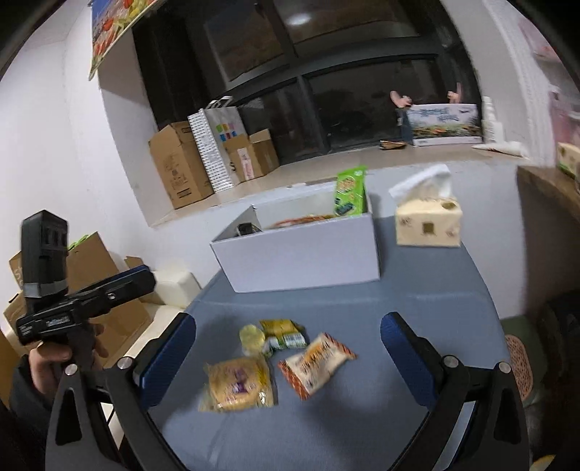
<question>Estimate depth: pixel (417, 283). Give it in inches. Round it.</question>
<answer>12 inches</answer>
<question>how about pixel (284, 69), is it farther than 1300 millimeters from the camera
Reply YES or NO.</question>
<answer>NO</answer>
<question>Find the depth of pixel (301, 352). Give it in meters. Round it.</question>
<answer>0.28 meters</answer>
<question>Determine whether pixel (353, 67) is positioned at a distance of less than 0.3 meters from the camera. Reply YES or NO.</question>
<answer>NO</answer>
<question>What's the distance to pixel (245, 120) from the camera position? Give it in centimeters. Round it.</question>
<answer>106 centimeters</answer>
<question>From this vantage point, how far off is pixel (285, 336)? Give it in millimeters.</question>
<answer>283 millimeters</answer>
